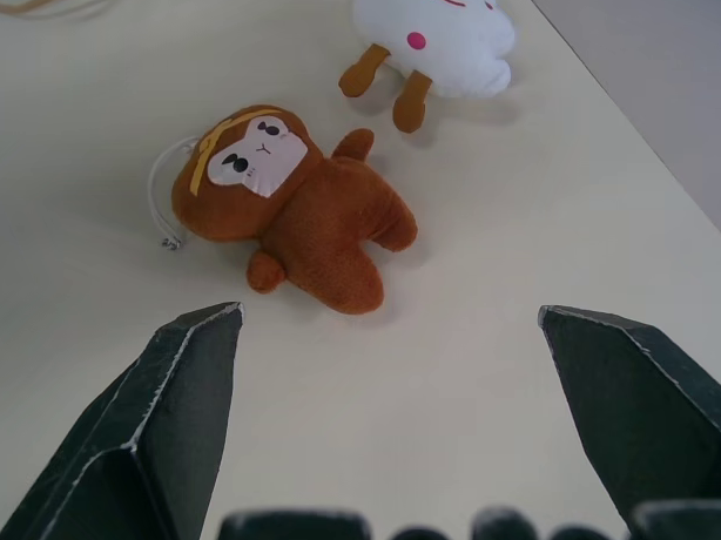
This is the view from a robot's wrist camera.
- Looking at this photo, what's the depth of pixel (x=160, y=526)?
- Roughly 6.4 cm
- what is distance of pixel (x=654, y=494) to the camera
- Roughly 6.9 cm
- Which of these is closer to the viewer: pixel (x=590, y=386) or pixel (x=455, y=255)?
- Pixel (x=590, y=386)
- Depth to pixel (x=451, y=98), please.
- Roughly 25.3 cm
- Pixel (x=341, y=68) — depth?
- Roughly 27.1 cm
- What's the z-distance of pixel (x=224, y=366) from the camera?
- Roughly 9.1 cm
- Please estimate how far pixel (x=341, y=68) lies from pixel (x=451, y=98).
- Roughly 6.8 cm
